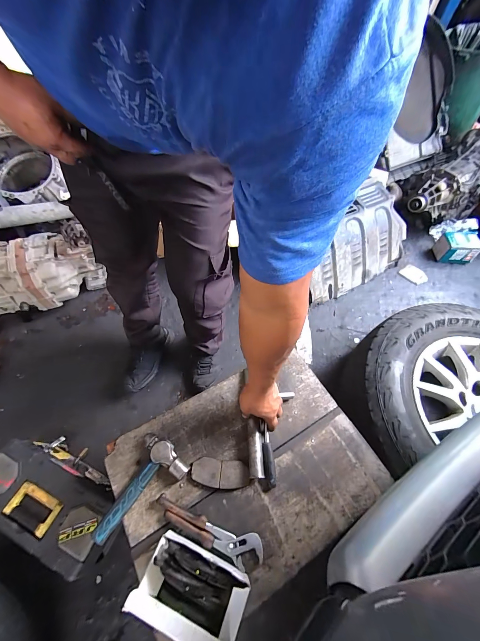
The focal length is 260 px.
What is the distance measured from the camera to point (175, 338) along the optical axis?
1057mm

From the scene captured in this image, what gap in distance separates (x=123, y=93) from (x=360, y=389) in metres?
0.814

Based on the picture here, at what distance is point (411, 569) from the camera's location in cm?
23.7

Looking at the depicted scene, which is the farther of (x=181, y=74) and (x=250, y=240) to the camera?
(x=250, y=240)

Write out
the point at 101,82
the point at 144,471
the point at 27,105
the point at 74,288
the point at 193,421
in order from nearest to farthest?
the point at 101,82 < the point at 27,105 < the point at 144,471 < the point at 193,421 < the point at 74,288

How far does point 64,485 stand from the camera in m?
0.652

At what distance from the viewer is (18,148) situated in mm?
1089

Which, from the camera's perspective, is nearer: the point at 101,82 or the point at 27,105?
the point at 101,82

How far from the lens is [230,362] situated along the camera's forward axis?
1.031 m

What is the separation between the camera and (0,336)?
3.372 ft

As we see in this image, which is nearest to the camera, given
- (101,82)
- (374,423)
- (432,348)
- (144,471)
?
(101,82)

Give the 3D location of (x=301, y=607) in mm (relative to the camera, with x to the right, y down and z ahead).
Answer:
(149, 698, 632)

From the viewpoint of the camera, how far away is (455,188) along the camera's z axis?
3.999 ft

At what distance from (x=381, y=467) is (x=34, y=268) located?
1.206m

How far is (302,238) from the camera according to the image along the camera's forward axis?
0.247 m

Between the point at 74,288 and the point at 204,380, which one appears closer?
the point at 204,380

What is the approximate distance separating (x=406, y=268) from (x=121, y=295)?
4.453 feet

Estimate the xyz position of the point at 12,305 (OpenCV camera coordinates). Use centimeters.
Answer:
(-88.2, -5.8, 100.6)

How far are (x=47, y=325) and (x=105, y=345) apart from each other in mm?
261

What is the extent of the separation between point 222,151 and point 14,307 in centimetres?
121.7

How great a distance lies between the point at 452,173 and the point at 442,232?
274 millimetres

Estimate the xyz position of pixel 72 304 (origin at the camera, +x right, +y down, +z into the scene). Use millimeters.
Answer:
(-720, -68, 1116)

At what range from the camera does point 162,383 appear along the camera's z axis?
0.958 meters
